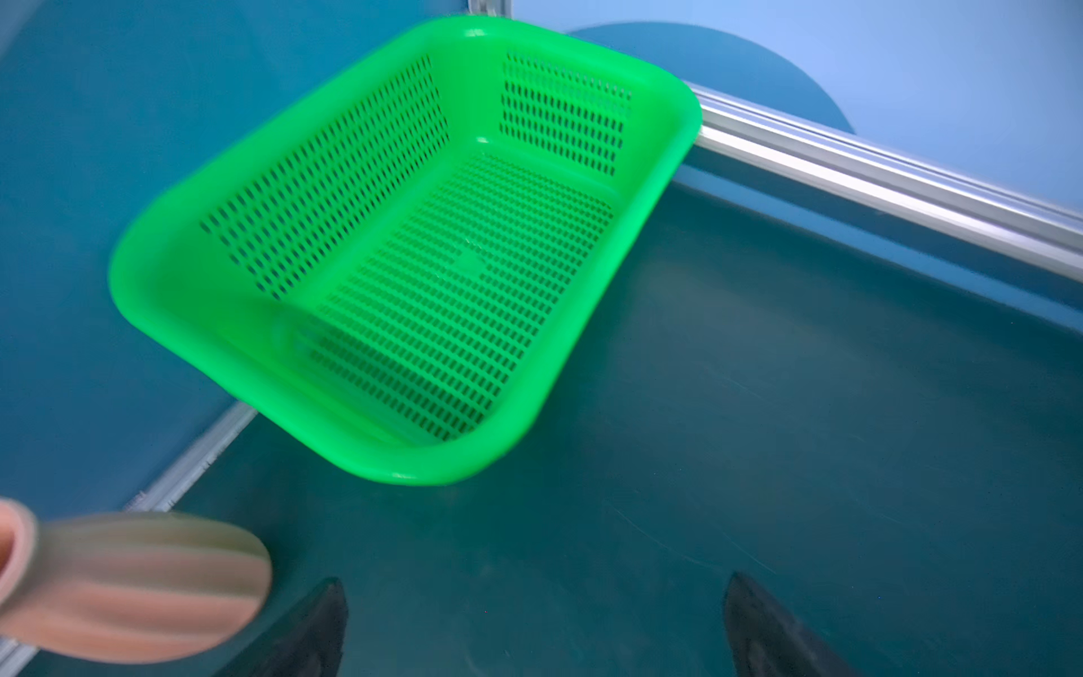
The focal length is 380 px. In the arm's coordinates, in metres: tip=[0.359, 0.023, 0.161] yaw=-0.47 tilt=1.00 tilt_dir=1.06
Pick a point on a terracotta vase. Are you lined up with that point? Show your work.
Terracotta vase: pixel (134, 587)
Spot straight below the gripper: (523, 581)
Error right in the picture ≈ -0.164 m
Error up in the picture ≈ -0.002 m
Picture right, in the arm's axes = (cos(yaw), sin(yaw)) = (cos(-0.47), sin(-0.47)) = (0.892, -0.453)
Picture up, in the arm's axes = (-sin(yaw), cos(yaw)) = (0.453, 0.892)
Move = error right × picture right + error up × picture up = -0.164 × (0.892, -0.453) + (-0.002) × (0.453, 0.892) = (-0.147, 0.073) m
Target = tip + move = (0.359, 0.023) + (-0.147, 0.073) = (0.212, 0.096) m
Length of the move = √((-0.147)² + 0.073²) = 0.164 m
Lined up (within 0.02 m)? 0.164 ≥ 0.02, so no
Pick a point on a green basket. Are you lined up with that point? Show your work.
Green basket: pixel (661, 175)
Spot straight below the gripper: (523, 581)
Error right in the picture ≈ 0.084 m
Error up in the picture ≈ 0.208 m
Picture right, in the arm's axes = (cos(yaw), sin(yaw)) = (cos(-0.47), sin(-0.47)) = (0.892, -0.453)
Picture up, in the arm's axes = (-sin(yaw), cos(yaw)) = (0.453, 0.892)
Move = error right × picture right + error up × picture up = 0.084 × (0.892, -0.453) + 0.208 × (0.453, 0.892) = (0.169, 0.147) m
Target = tip + move = (0.359, 0.023) + (0.169, 0.147) = (0.528, 0.170) m
Length of the move = √(0.169² + 0.147²) = 0.224 m
Lined up (within 0.02 m)? 0.224 ≥ 0.02, so no
